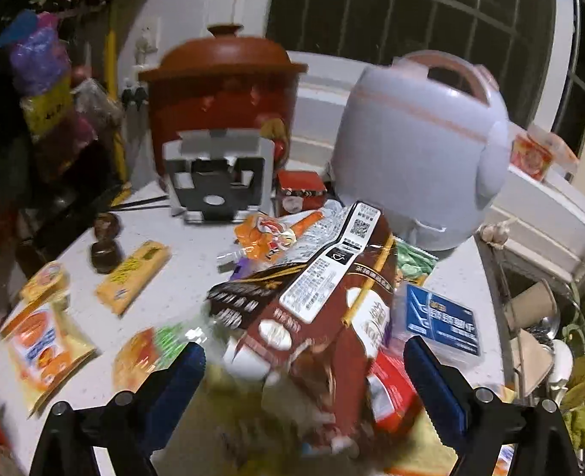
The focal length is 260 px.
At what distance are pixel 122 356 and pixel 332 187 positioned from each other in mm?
283

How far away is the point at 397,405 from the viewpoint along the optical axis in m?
0.142

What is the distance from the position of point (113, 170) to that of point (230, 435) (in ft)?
2.506

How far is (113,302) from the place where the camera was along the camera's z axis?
188mm

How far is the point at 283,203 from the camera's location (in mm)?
288

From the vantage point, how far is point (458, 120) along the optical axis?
7.01 inches

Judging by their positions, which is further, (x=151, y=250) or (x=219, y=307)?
(x=151, y=250)

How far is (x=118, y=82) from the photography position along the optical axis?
47.0 cm

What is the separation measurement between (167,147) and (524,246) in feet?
2.031

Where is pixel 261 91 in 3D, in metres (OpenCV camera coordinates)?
(-0.036, -0.167, 0.265)

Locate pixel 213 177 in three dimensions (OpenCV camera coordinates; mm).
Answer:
(-73, -58, 233)

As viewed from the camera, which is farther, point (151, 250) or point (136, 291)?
point (151, 250)

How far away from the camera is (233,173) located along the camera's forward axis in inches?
9.37

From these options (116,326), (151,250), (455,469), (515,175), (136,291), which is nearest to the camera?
(455,469)

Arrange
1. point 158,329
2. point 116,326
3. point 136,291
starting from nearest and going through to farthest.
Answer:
point 158,329 → point 116,326 → point 136,291

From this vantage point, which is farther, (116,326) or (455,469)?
(116,326)

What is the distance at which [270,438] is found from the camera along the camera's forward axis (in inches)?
4.43

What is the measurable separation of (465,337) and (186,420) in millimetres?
217

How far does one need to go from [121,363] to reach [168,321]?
0.068m

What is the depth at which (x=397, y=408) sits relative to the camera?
0.462 feet

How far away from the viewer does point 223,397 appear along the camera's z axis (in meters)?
0.129

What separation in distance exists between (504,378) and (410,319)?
14.2cm

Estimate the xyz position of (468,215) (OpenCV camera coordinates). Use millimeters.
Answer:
(179, -28, 226)
